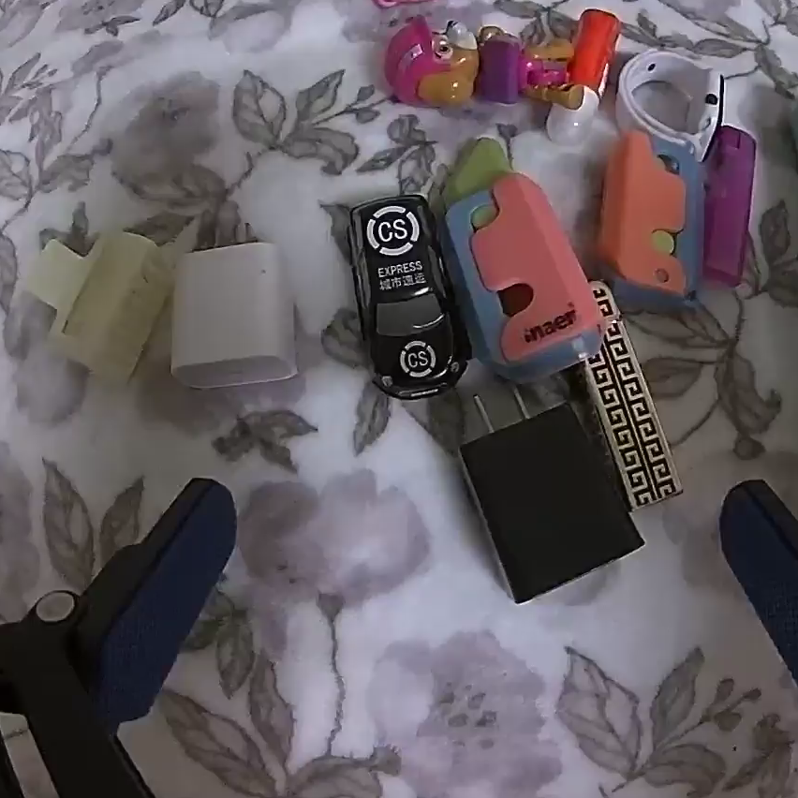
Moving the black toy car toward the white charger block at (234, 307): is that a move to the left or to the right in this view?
left
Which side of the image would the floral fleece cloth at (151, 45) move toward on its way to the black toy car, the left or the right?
right
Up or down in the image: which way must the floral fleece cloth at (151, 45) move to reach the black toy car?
down
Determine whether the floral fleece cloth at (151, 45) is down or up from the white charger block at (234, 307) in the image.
up
